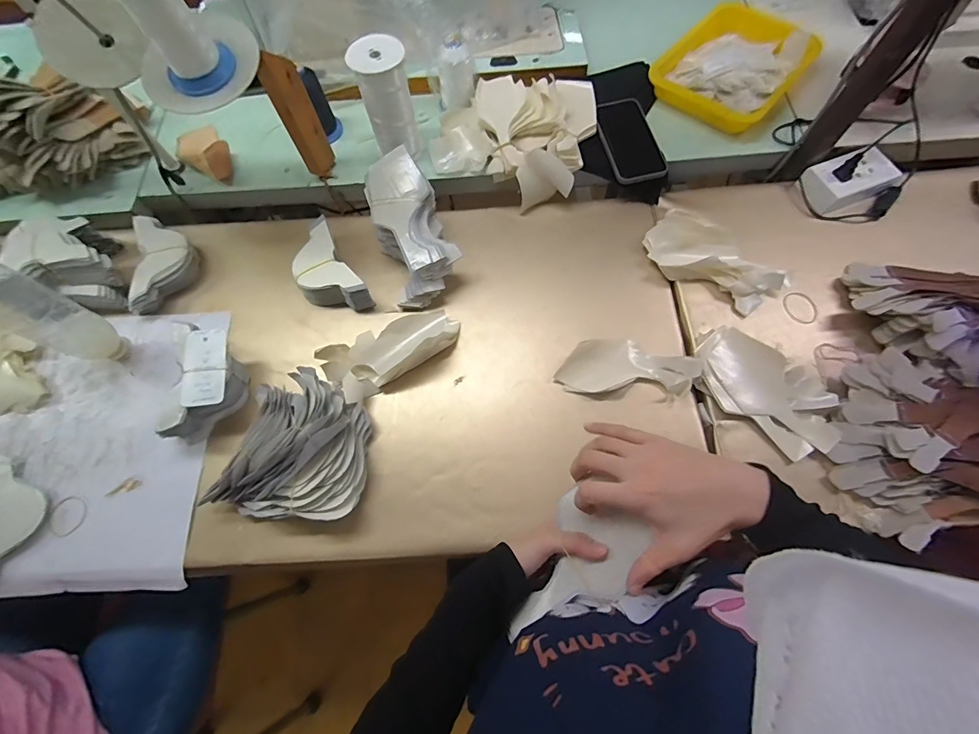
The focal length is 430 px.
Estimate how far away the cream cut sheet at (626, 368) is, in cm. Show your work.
Edges: (559, 367), (703, 366)
Real size ≈ 19.7 cm
Size in the image = √((703 - 559)² + (367 - 366)²) = 144 px
Distance from the camera = focal length · real size / size in the image = 430 · 19.7 / 144 = 58.8 cm
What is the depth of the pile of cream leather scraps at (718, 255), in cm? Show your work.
Edges: (649, 229), (778, 294)
Real size ≈ 21.3 cm
Size in the image = √((778 - 649)² + (294 - 229)²) = 144 px
Distance from the camera = focal length · real size / size in the image = 430 · 21.3 / 144 = 63.6 cm
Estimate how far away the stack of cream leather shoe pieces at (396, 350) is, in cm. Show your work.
Edges: (327, 377), (460, 324)
Real size ≈ 20.2 cm
Size in the image = √((460 - 327)² + (377 - 324)²) = 143 px
Distance from the camera = focal length · real size / size in the image = 430 · 20.2 / 143 = 60.7 cm
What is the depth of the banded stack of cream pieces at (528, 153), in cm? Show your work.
Edges: (522, 81), (522, 213)
Real size ≈ 21.7 cm
Size in the image = 213 - 81 = 132 px
Distance from the camera = focal length · real size / size in the image = 430 · 21.7 / 132 = 70.7 cm
